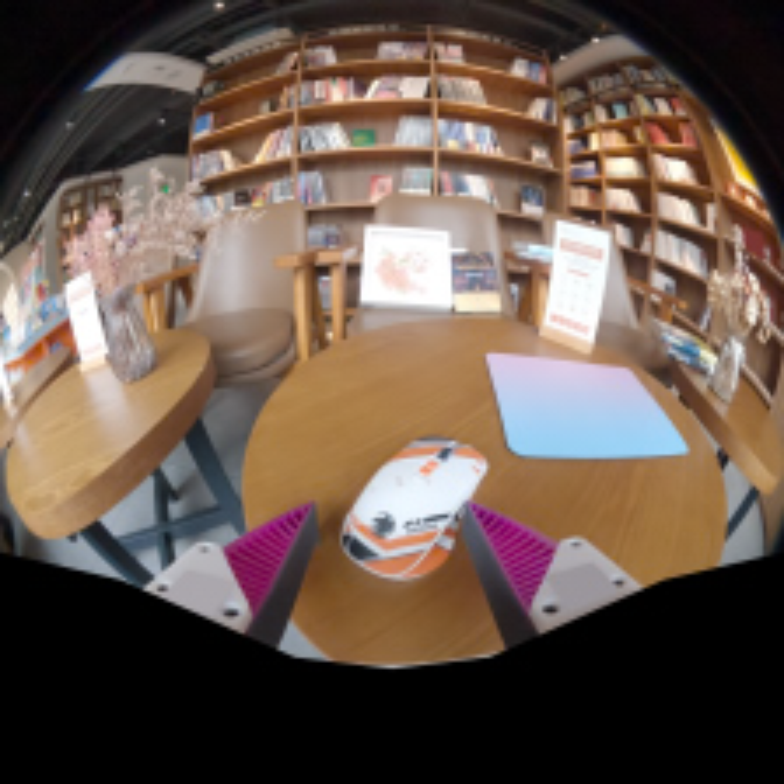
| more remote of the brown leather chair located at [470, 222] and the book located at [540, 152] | The book. |
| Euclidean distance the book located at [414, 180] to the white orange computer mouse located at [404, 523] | 187.4 cm. |
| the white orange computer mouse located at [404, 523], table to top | 3.6 cm. |
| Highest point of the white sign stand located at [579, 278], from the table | 20.0 cm. |
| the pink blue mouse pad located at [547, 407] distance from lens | 31.1 cm. |
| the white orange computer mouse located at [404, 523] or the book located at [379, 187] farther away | The book. |
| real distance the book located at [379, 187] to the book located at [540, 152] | 113.6 cm. |
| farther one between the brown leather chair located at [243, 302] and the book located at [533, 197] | The book. |
